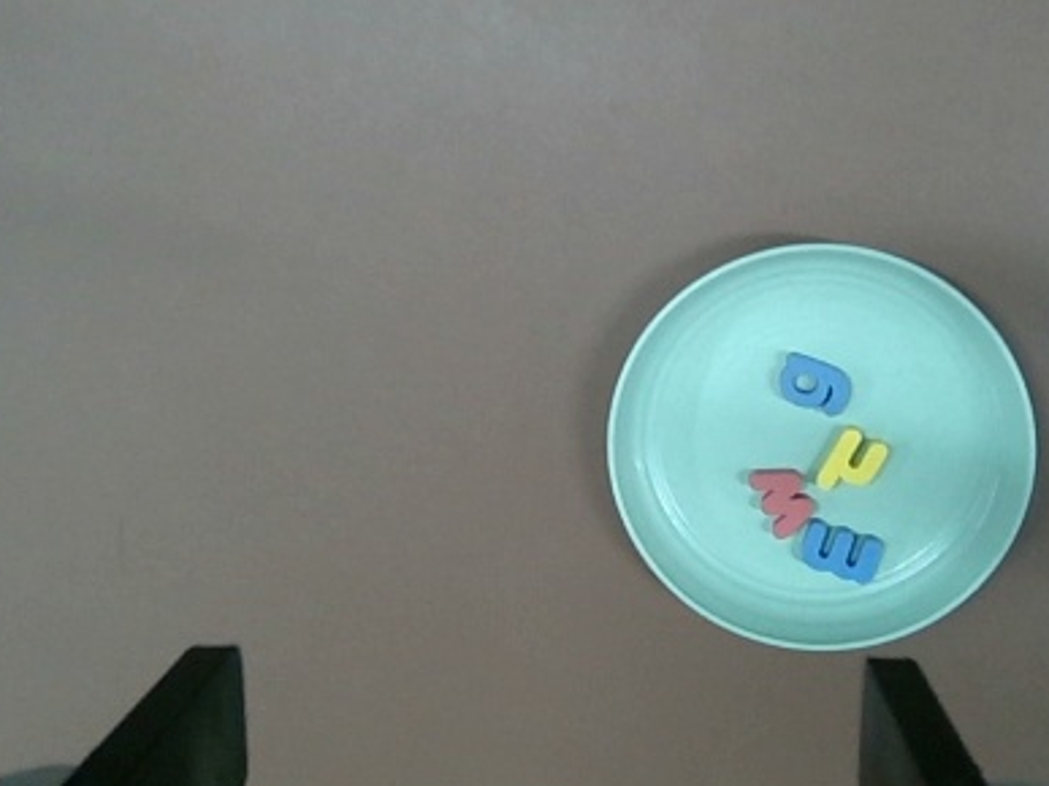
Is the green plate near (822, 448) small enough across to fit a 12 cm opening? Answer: No
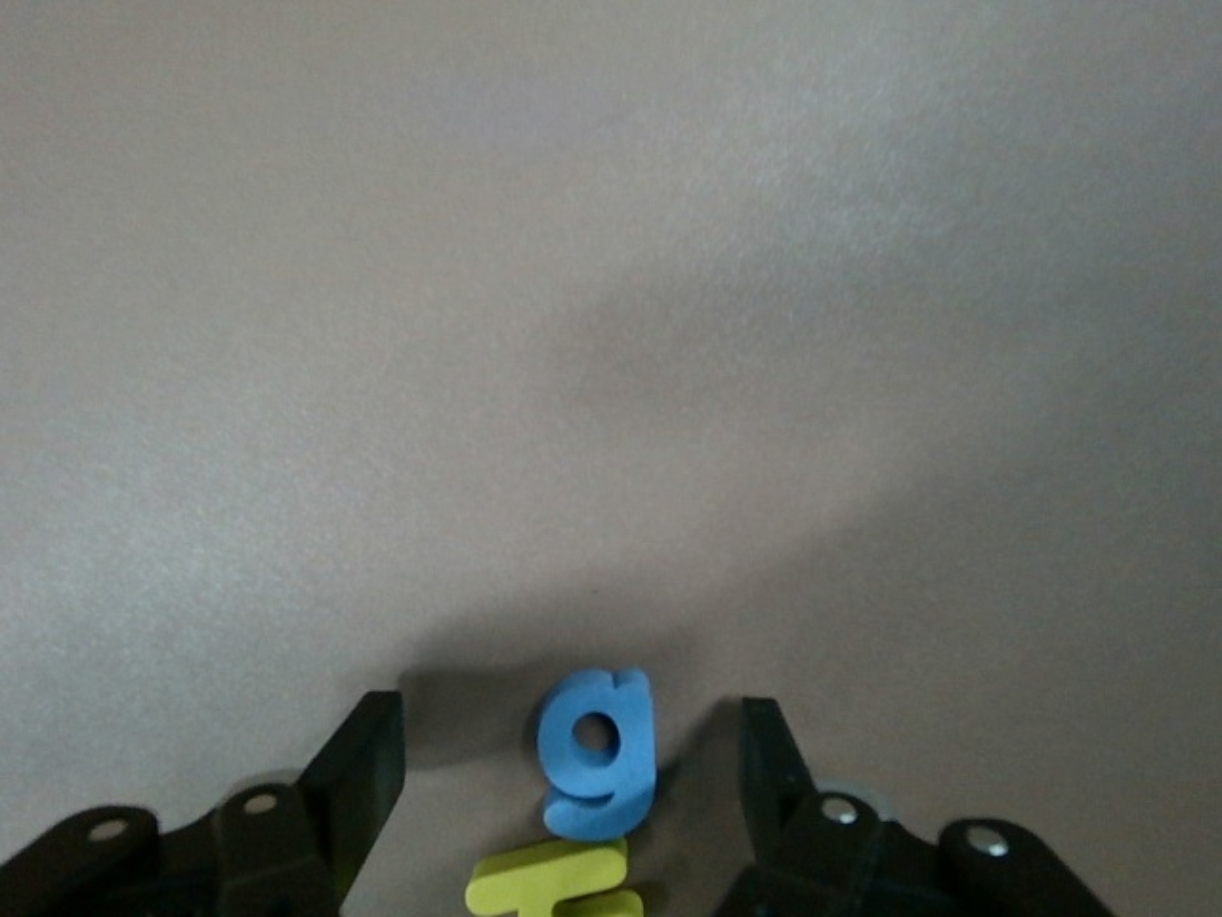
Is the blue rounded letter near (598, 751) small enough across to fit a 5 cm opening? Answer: Yes
